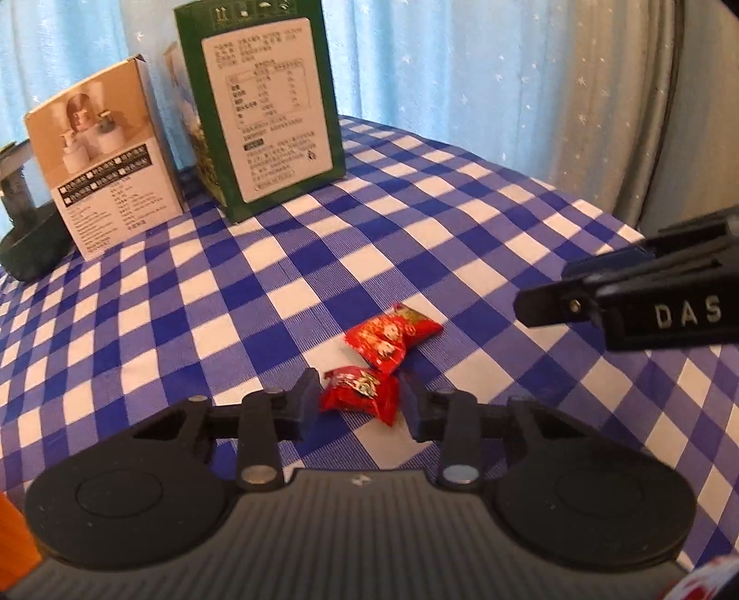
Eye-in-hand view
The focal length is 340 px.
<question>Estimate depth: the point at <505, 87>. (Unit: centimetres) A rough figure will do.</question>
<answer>60 cm.</answer>
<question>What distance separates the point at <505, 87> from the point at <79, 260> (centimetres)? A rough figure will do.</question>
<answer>80 cm.</answer>
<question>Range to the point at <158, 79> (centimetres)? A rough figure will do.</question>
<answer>30 cm.</answer>
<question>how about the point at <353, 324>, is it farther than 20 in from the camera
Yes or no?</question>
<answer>No.</answer>
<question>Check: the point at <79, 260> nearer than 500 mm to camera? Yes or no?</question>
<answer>Yes.</answer>
